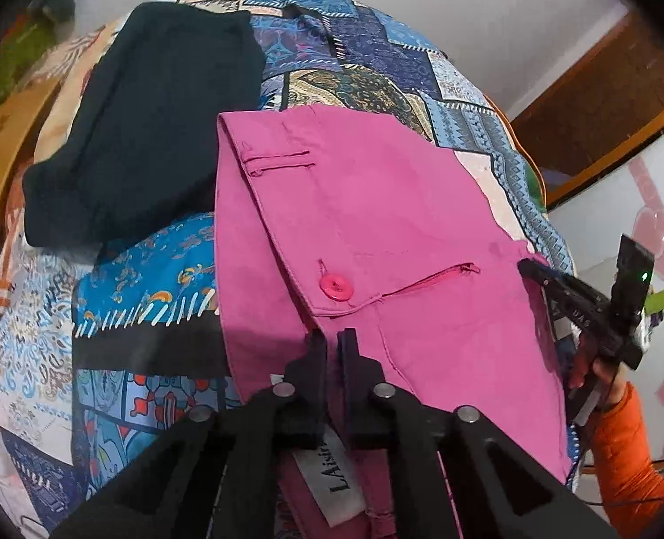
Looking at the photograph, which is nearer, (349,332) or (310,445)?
(310,445)

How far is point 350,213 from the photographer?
0.168 meters

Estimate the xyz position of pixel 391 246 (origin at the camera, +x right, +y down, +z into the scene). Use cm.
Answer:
(3.6, -1.4, 16.4)

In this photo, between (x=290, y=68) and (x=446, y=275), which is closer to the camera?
(x=446, y=275)

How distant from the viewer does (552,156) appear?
1.385 metres

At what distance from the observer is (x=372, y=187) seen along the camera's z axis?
0.191m

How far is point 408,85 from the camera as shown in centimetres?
38.5

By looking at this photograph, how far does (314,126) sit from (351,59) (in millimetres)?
303

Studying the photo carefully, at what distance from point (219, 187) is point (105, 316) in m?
0.124

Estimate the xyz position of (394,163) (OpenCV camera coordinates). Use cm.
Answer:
(5.5, -9.3, 22.1)

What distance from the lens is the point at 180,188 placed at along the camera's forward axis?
0.167 m

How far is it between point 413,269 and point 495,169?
0.329m

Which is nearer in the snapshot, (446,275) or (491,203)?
(446,275)

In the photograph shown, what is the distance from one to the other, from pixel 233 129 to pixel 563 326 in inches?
16.66

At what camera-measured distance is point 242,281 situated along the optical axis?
0.118 m

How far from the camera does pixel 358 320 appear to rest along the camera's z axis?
12.5 centimetres

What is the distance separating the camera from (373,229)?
168mm

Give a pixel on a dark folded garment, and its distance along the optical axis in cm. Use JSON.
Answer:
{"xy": [143, 118], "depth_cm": 17.1}
